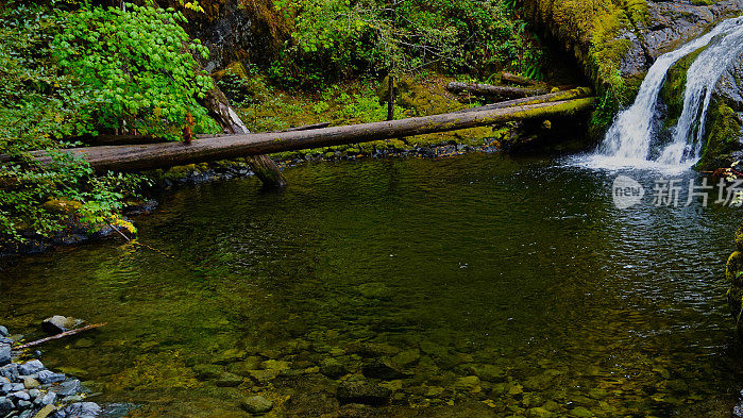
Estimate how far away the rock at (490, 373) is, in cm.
411.3
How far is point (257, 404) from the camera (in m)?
3.71
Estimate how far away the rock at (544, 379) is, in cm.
396.3
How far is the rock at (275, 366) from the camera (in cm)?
429.3
